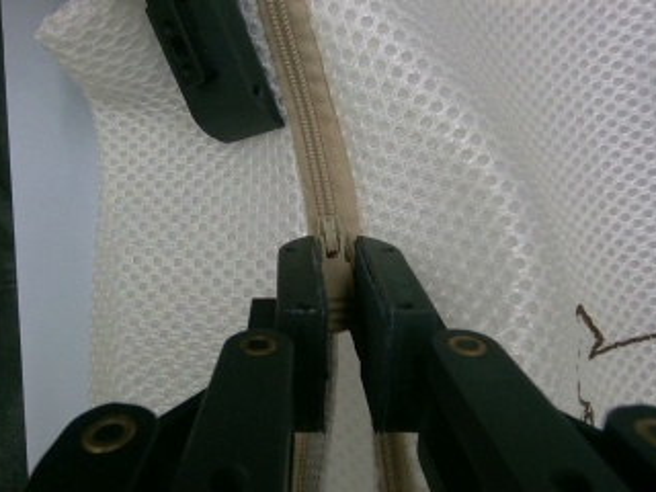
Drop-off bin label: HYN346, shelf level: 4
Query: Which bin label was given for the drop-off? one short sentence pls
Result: The drop-off bin label is HYN346.
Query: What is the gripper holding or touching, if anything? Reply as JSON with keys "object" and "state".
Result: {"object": "zipper slider end", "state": "between the fingertips, grip not certain"}
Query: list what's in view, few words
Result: white mesh fabric, tan zipper, black gripper fingers, black plastic part, brown marks
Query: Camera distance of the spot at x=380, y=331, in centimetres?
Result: approximately 7.5 cm
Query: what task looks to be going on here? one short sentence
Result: The gripper seems to be opening or closing a zipper on a mesh fabric piece.
